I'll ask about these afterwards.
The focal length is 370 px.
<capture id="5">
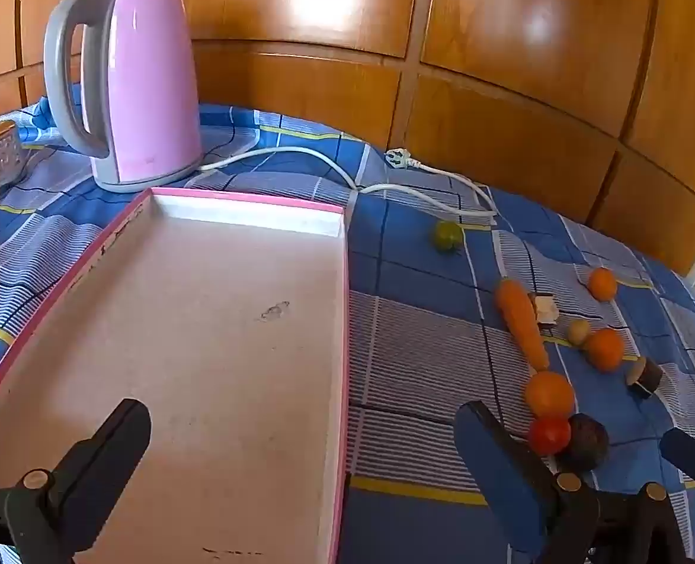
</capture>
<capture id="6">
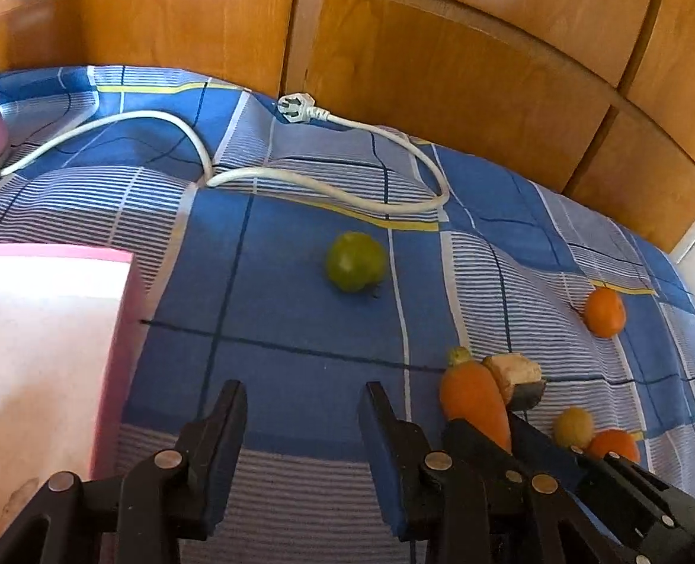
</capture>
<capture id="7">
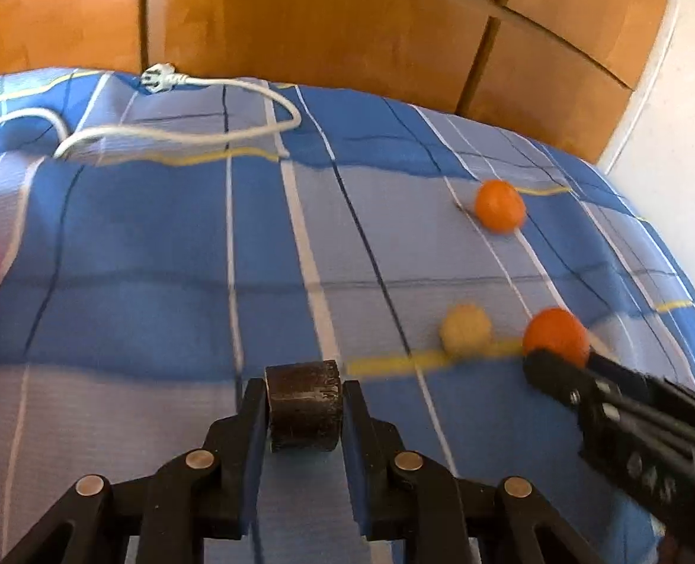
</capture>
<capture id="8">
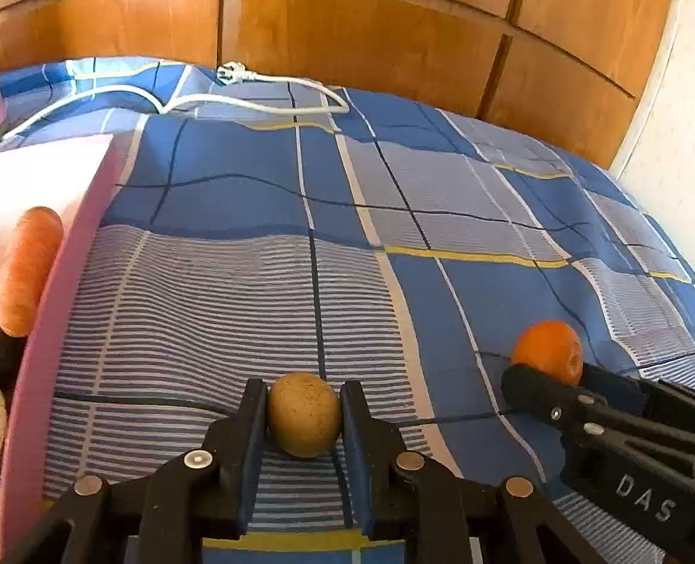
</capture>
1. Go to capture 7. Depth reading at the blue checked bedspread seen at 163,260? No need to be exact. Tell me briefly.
Approximately 16 cm.
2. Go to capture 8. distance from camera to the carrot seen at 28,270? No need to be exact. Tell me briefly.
About 10 cm from the camera.
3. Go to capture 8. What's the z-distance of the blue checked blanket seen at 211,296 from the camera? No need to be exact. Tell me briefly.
Close to 16 cm.
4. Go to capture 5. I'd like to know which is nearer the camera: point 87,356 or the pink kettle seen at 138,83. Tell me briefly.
Pretty sure it's point 87,356.
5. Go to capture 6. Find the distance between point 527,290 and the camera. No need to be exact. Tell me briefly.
About 25 cm from the camera.
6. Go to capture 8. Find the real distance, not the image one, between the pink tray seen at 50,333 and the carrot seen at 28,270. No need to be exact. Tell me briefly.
approx 3 cm
